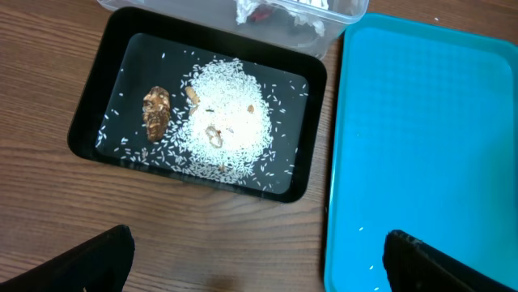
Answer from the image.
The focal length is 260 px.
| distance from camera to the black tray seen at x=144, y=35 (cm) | 34.3 |
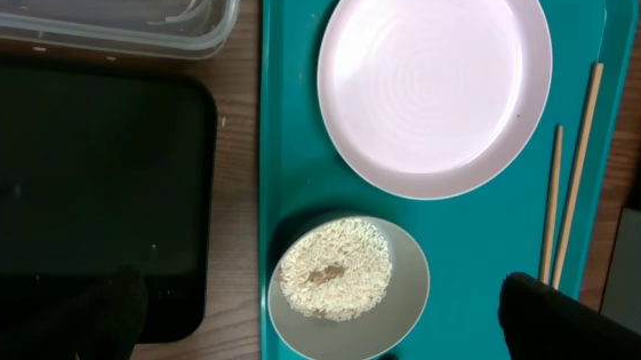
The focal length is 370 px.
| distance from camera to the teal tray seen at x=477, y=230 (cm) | 33.3 |
